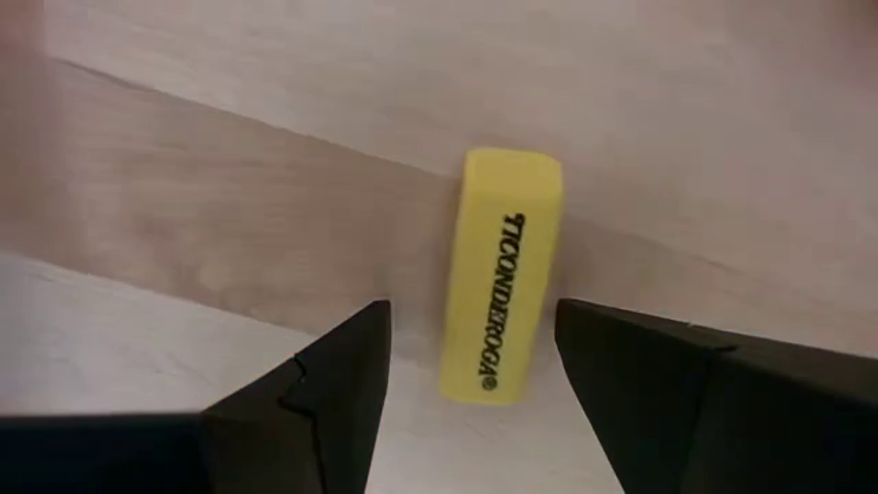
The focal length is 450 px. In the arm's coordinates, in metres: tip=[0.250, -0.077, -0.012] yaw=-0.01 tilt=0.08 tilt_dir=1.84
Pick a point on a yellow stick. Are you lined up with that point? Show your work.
Yellow stick: at (504, 291)
Where the gripper would land: (480, 320)
Offset right in the image ≈ 0.004 m
Offset up in the image ≈ 0.011 m
Image right, in the arm's axes = (cos(yaw), sin(yaw)) = (cos(-0.01), sin(-0.01)) = (1.000, -0.010)
Image up, in the arm's axes = (-sin(yaw), cos(yaw)) = (0.010, 1.000)
Move = offset right × image right + offset up × image up = 0.004 × (1.000, -0.010) + 0.011 × (0.010, 1.000) = (0.004, 0.011) m
Goal = tip + move = (0.250, -0.077) + (0.004, 0.011) = (0.254, -0.066) m
Length of the move = √(0.004² + 0.011²) = 0.012 m
Lined up (within 0.02 m)? 0.012 < 0.02, so yes
